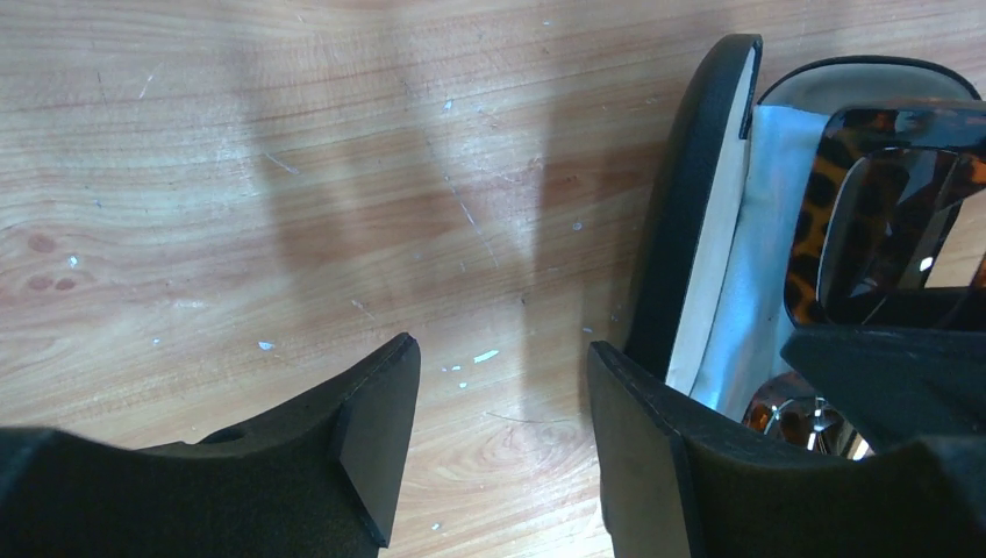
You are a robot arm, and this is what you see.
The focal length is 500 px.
<question>Straight-line distance, gripper fingertips to the light blue cloth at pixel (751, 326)? Round it. Tell me briefly.</question>
<answer>roughly 9 cm</answer>
